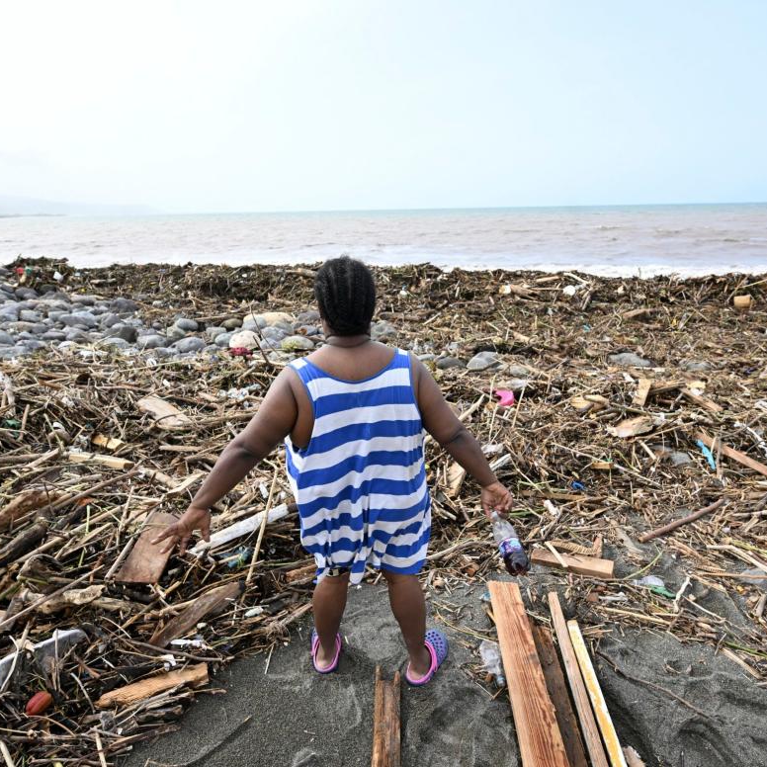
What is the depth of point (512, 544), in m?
3.006
